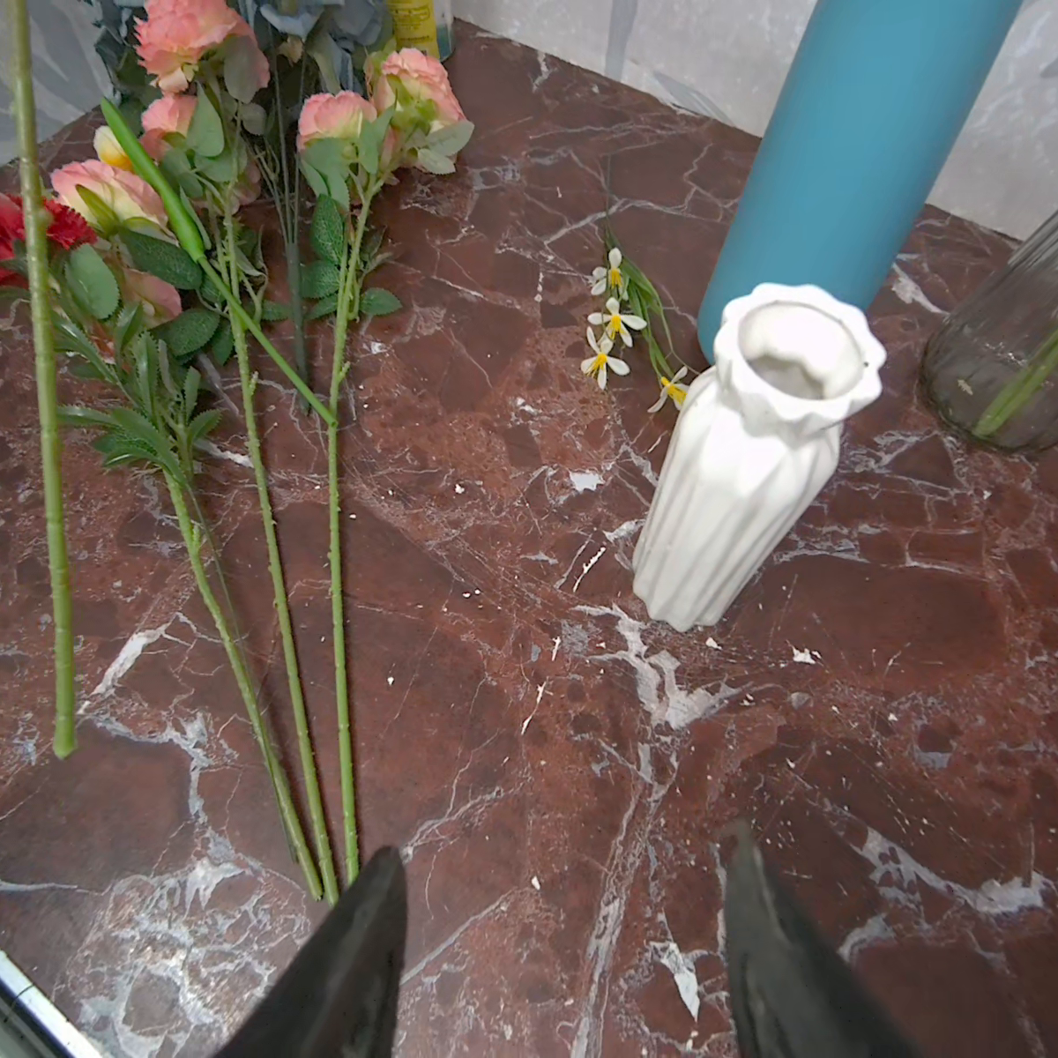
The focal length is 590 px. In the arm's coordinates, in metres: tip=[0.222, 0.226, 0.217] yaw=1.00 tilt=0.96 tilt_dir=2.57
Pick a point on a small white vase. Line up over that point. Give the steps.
Small white vase: pixel (755, 446)
Spot straight below the gripper: (569, 878)
Offset right in the picture ≈ 0.061 m
Offset up in the picture ≈ 0.116 m
Picture right, in the arm's axes = (cos(yaw), sin(yaw)) = (cos(1.00), sin(1.00)) = (0.540, 0.841)
Picture up, in the arm's axes = (-sin(yaw), cos(yaw)) = (-0.841, 0.540)
Move = offset right * picture right + offset up * picture up = 0.061 * (0.540, 0.841) + 0.116 * (-0.841, 0.540) = (-0.065, 0.114) m
New position = tip + move = (0.222, 0.226) + (-0.065, 0.114) = (0.157, 0.340) m
Length of the move = sqrt((-0.065)^2 + 0.114^2) = 0.131 m
Lined up already (within 0.02 m)? 0.131 >= 0.02, so no
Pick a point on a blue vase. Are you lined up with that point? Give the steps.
Blue vase: pixel (890, 68)
Spot straight below the gripper: (569, 878)
Offset right in the picture ≈ 0.130 m
Offset up in the picture ≈ 0.269 m
Picture right, in the arm's axes = (cos(yaw), sin(yaw)) = (cos(1.00), sin(1.00)) = (0.540, 0.841)
Picture up, in the arm's axes = (-sin(yaw), cos(yaw)) = (-0.841, 0.540)
Move = offset right * picture right + offset up * picture up = 0.130 * (0.540, 0.841) + 0.269 * (-0.841, 0.540) = (-0.156, 0.255) m
New position = tip + move = (0.222, 0.226) + (-0.156, 0.255) = (0.066, 0.481) m
Length of the move = sqrt((-0.156)^2 + 0.255^2) = 0.299 m
Lined up (within 0.02 m)? 0.299 >= 0.02, so no
